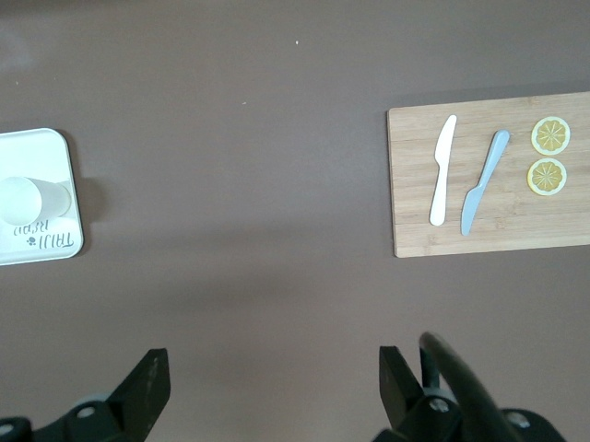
distance camera to the tray at (x=47, y=153): 594 mm
spatial distance the spot at pixel (x=393, y=154) to the wooden cutting board at (x=416, y=184): 61 mm
camera range to the wooden cutting board at (x=416, y=184): 566 mm
sensor-to-spot at pixel (x=482, y=117) distance: 552 mm
viewer distance to the cup at (x=29, y=197): 531 mm
the spot at pixel (x=206, y=397) range from camera: 626 mm
distance camera to the spot at pixel (x=302, y=304): 604 mm
the spot at pixel (x=520, y=170) depth from viewpoint: 557 mm
